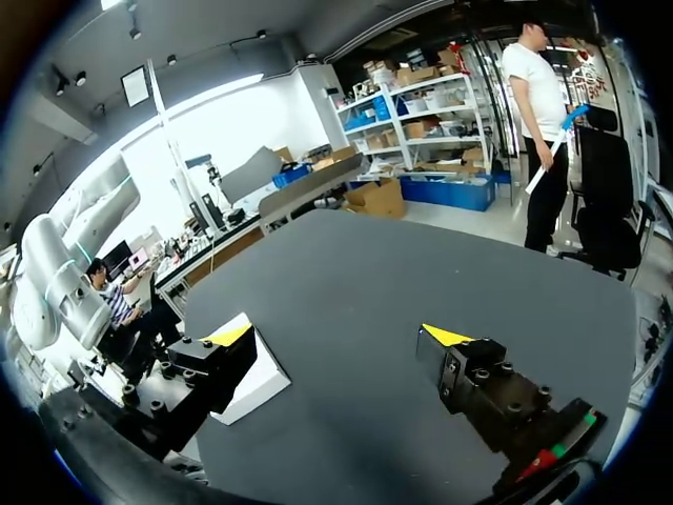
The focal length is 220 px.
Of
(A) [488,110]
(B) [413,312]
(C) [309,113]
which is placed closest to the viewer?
(B) [413,312]

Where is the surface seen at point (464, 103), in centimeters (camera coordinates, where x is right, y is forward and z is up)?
(139.2, 175.6, 166.1)

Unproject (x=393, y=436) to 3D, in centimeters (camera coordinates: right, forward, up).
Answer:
(6.3, 18.3, -20.9)

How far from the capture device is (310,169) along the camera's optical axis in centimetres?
251.1

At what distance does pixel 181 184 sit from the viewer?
1540 mm

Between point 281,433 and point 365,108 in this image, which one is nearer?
point 281,433

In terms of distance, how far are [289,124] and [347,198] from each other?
2067 millimetres

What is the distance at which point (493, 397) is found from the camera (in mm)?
45

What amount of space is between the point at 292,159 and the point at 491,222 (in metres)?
3.034

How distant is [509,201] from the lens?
181.4cm

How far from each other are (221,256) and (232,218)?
0.304m

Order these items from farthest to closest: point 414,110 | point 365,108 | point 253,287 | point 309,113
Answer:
point 309,113
point 365,108
point 414,110
point 253,287

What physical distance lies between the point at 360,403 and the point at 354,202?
88.34 inches

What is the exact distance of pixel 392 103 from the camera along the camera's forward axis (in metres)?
2.369

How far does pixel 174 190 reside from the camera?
250.1 centimetres

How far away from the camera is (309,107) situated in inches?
128.36

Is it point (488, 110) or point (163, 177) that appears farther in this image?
point (163, 177)

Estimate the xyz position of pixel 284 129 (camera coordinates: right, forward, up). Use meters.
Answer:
(-0.928, 3.273, 2.087)

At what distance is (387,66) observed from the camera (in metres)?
2.268

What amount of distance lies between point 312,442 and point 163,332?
2.112 metres

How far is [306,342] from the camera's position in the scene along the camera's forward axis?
14.17 inches

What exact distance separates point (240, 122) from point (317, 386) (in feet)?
12.340

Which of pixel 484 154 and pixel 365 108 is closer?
pixel 484 154
